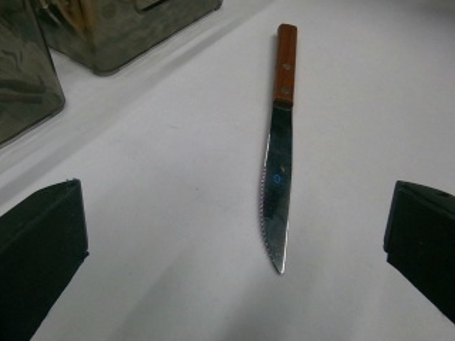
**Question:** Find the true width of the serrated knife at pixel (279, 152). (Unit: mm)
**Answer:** 16

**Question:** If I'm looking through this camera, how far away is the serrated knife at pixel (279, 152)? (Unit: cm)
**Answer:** 17.5

